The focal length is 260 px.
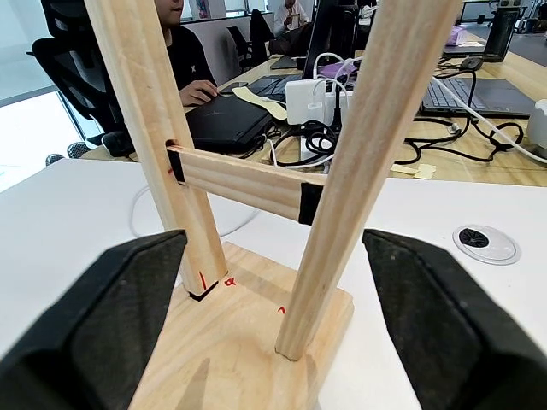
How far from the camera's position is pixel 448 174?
0.379m

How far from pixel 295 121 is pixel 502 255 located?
1.321 ft

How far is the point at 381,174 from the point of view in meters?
0.097

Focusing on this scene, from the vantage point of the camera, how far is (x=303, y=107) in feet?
1.664

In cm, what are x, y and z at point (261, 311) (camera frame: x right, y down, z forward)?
(-1.0, 7.3, 20.8)

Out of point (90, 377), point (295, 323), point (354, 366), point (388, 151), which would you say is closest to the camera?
point (90, 377)

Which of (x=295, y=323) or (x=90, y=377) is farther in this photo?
(x=295, y=323)

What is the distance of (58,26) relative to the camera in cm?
100.6

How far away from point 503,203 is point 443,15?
1.087 ft

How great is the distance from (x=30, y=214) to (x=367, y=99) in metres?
0.505

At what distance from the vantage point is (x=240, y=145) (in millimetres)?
509

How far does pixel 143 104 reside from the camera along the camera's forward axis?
14.2 centimetres

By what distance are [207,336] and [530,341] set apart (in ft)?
0.622

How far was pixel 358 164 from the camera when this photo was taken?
97mm

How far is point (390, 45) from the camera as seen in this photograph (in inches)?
2.98

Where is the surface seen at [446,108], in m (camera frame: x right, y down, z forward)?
(0.362, -0.235, 0.542)

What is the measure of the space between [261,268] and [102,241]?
0.224 metres

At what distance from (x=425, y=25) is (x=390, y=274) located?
0.233ft

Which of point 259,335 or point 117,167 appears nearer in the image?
point 259,335

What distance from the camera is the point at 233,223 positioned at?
1.079 feet

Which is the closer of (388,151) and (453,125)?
(388,151)

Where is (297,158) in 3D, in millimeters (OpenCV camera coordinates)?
(43, -109, 456)

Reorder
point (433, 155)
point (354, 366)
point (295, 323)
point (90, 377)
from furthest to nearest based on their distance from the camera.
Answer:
1. point (433, 155)
2. point (354, 366)
3. point (295, 323)
4. point (90, 377)
